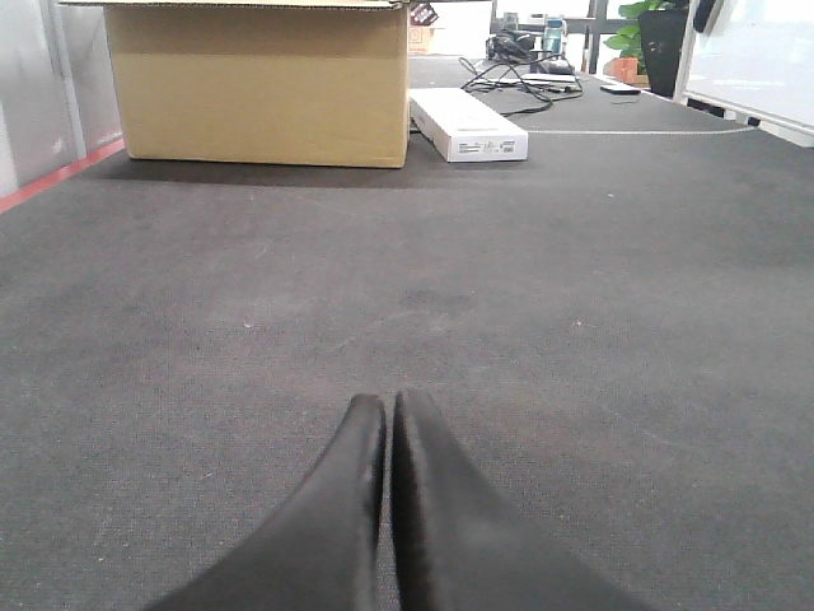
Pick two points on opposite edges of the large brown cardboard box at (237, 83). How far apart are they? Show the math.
Real size ≈ 44.6 cm
Endpoints: (116, 83), (406, 83)
Size in the image = 406 − 116 = 290 px
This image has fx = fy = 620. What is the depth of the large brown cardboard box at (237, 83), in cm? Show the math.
Distance = focal length × real size / size in the image = 620 × 44.6 / 290 = 95.4 cm
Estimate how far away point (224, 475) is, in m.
0.358
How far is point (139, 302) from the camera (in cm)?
56.0
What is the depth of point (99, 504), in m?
0.338
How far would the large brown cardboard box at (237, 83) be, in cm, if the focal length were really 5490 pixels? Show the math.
Distance = focal length × real size / size in the image = 5490 × 44.6 / 290 = 844.3 cm
